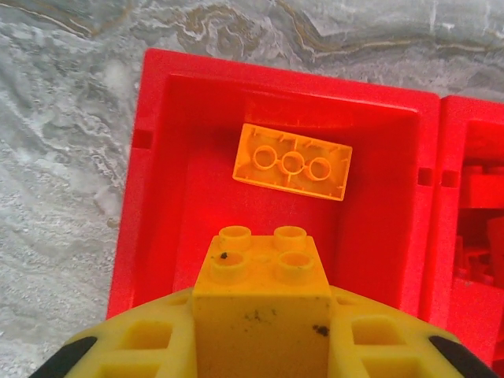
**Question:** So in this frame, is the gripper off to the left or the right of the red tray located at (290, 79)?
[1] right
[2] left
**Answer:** 2

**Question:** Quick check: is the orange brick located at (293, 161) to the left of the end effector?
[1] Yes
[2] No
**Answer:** 2

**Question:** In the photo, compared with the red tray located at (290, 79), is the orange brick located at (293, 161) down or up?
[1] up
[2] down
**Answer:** 2

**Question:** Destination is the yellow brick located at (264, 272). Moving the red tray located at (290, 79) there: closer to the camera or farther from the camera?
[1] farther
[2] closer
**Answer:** 2

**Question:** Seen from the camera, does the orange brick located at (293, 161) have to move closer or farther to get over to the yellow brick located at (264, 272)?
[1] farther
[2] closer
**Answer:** 2

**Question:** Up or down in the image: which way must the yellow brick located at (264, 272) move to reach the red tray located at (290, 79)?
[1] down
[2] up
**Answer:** 2

